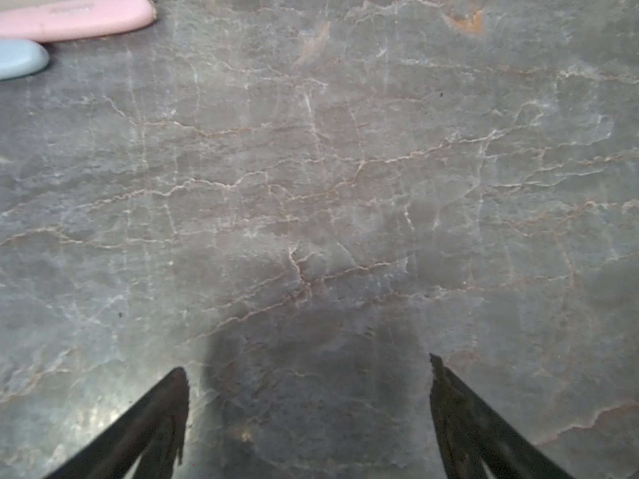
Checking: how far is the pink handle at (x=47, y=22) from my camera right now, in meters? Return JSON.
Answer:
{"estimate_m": 0.109}
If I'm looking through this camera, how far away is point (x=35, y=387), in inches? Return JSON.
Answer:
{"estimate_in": 4.0}
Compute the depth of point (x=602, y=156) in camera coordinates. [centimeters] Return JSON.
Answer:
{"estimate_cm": 13.1}
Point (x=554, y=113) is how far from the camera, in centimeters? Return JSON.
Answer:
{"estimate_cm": 13.2}
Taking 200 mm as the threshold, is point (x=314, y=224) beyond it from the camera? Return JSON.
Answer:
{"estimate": false}
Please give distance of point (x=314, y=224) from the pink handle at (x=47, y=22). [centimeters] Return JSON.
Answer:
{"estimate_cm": 14.2}
